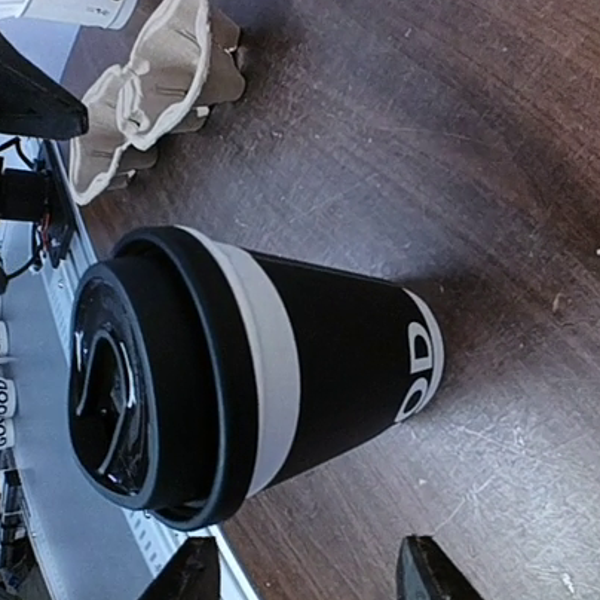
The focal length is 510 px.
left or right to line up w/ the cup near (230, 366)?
Left, no doubt.
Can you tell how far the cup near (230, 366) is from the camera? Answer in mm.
It's roughly 111 mm from the lens.
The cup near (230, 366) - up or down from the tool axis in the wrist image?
Nudge it up.
